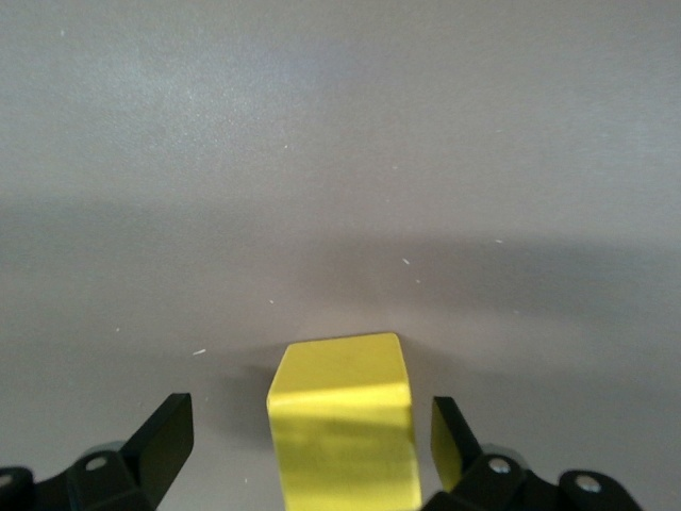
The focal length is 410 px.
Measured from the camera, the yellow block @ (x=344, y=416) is 14 centimeters away.
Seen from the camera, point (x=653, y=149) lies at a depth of 16 centimeters.
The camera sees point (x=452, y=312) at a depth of 18 centimeters.
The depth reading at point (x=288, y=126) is 17 centimeters.
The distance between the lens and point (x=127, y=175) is 18 centimeters.
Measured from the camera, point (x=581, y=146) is 16 centimeters away.
